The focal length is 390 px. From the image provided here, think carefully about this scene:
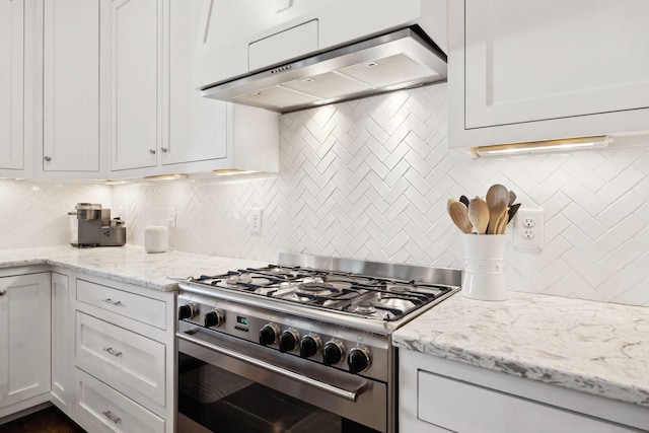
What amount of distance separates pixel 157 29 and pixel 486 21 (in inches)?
70.1

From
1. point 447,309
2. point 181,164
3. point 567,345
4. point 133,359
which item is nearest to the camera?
point 567,345

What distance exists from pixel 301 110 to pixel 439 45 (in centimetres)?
89

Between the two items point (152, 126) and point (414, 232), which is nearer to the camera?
point (414, 232)

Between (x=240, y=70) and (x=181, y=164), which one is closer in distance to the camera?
(x=240, y=70)

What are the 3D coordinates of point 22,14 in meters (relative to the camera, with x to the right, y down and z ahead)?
(-1.85, -1.24, 2.36)

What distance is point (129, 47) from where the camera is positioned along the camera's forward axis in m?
2.31

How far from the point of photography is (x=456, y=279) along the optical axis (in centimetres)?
144

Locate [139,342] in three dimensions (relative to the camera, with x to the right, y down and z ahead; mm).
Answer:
(-784, 533, 1636)

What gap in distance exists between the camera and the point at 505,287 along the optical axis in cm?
123

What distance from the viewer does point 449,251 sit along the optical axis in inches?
57.9

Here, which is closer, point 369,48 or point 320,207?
point 369,48

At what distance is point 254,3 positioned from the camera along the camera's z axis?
56.0 inches

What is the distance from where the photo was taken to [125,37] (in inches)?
92.1

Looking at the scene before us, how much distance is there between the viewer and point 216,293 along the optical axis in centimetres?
136

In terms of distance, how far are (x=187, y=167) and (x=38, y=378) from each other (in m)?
1.50

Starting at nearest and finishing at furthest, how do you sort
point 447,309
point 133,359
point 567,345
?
1. point 567,345
2. point 447,309
3. point 133,359

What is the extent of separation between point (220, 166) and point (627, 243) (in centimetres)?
157

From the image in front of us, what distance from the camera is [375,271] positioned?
1.63 metres

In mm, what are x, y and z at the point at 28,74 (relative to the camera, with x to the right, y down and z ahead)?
(-1829, -879, 2389)

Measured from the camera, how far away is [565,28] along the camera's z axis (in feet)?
3.20

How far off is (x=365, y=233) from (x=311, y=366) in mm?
726

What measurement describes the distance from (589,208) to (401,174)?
0.65 metres
